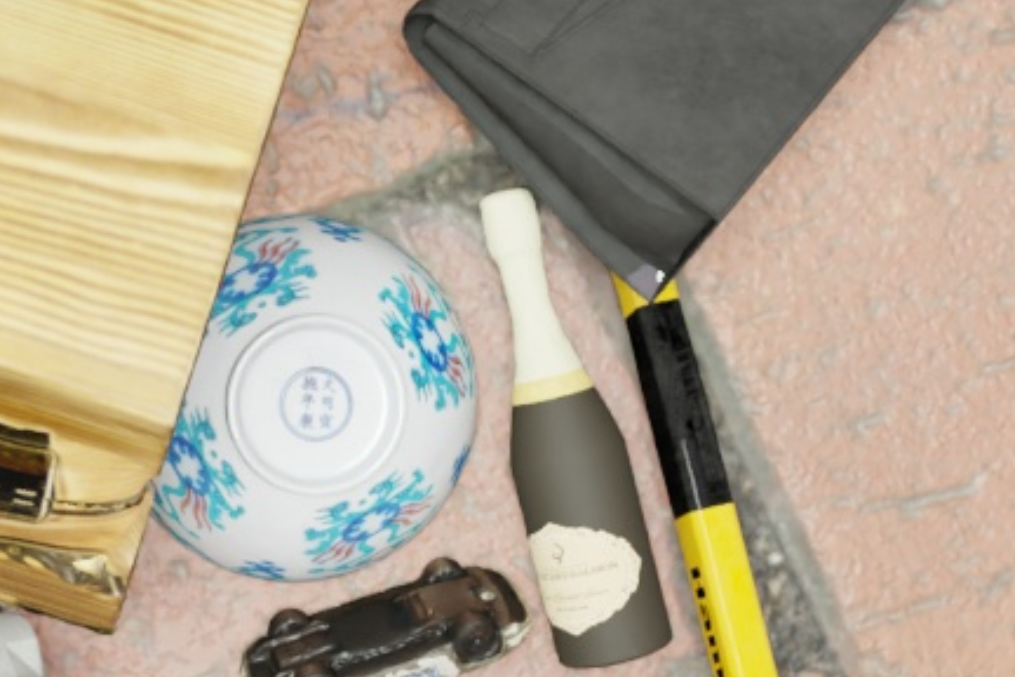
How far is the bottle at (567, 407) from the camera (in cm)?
83.0
